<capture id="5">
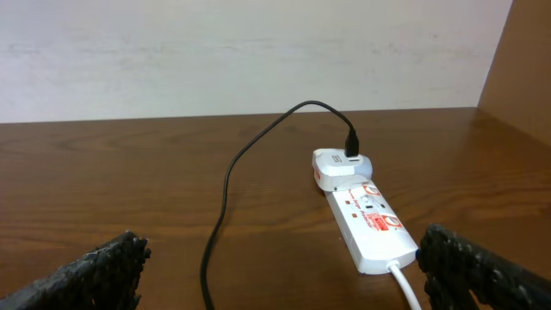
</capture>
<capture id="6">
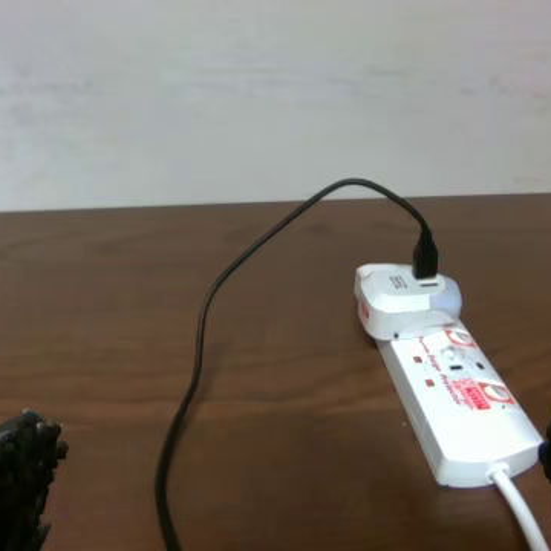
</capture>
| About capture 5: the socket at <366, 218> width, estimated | 0.065m |
